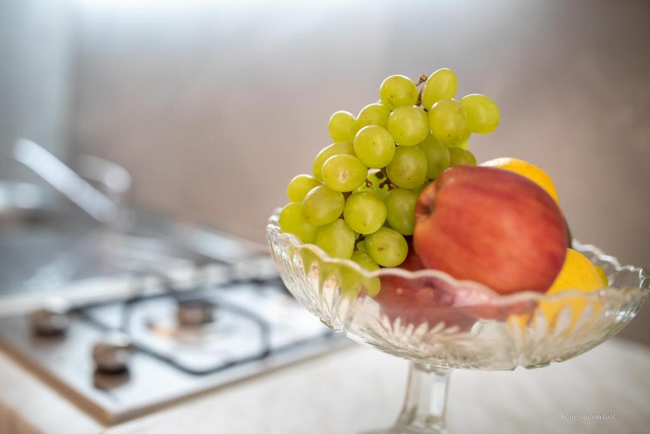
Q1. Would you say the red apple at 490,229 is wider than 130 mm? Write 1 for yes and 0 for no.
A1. 0

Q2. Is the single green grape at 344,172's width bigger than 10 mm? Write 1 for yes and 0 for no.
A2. 1

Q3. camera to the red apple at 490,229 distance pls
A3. It's 459 mm away.

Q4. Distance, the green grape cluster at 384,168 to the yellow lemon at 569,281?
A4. 127 mm

